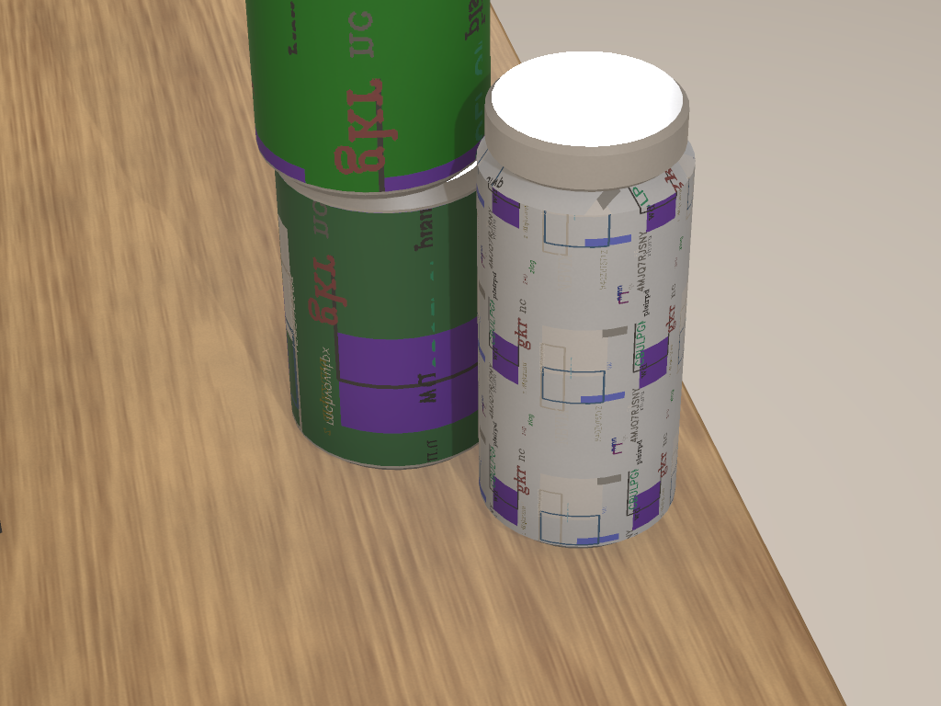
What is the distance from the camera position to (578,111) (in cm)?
63.2

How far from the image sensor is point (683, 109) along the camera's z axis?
0.634m

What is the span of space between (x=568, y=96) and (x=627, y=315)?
2.63 inches

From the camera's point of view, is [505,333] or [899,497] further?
[899,497]

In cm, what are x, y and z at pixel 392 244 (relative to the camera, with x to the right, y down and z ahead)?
(-2.4, -3.3, 68.1)

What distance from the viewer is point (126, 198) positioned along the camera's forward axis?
879mm

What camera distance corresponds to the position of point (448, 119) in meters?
0.661

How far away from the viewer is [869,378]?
6.757 feet

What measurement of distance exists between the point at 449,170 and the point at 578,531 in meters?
0.122

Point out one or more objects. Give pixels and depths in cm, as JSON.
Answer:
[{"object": "jar", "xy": [582, 295], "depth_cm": 64.1}]

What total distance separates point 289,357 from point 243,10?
0.313m

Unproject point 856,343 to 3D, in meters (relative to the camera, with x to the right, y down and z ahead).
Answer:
(0.370, -0.009, 2.104)

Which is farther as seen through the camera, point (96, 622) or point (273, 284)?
point (273, 284)

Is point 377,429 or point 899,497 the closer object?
point 377,429

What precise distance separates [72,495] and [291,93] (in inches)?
6.55

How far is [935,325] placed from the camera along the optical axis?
212.6 centimetres

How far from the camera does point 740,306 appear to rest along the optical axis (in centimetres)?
215.5

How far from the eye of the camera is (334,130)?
0.654 metres
